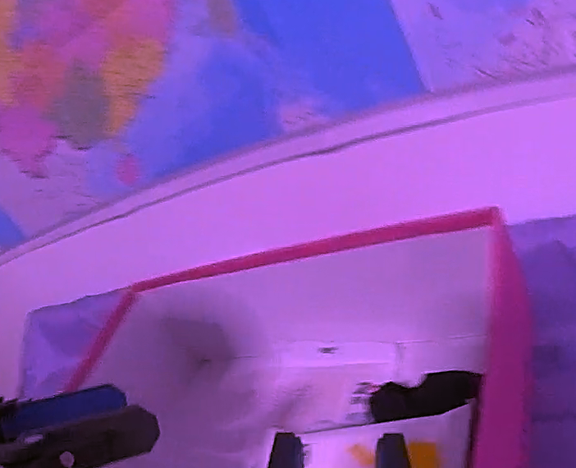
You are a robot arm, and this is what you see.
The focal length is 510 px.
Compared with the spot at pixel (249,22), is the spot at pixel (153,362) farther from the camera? yes
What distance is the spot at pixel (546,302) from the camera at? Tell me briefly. The depth of the spot at pixel (546,302) is 28.7cm.
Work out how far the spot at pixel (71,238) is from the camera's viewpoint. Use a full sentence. Measured from the camera, the spot at pixel (71,238) is 54.5cm away.
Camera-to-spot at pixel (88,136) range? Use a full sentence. Seen from the camera, the spot at pixel (88,136) lies at a depth of 43.6cm.
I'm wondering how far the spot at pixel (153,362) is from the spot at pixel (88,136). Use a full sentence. From the spot at pixel (88,136) to the spot at pixel (153,362) it is 21.3cm.
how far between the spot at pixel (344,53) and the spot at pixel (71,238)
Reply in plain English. Straight-line distance, the spot at pixel (344,53) to the spot at pixel (71,238): 38.8cm.
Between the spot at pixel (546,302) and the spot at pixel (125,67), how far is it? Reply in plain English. Straight-line distance, the spot at pixel (125,67) to the spot at pixel (546,302): 35.0cm.
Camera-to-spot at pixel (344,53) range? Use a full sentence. The range from the camera to the spot at pixel (344,53) is 30.0cm.
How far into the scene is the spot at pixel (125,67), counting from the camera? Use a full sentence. The camera sees the spot at pixel (125,67) at a depth of 37.4cm.
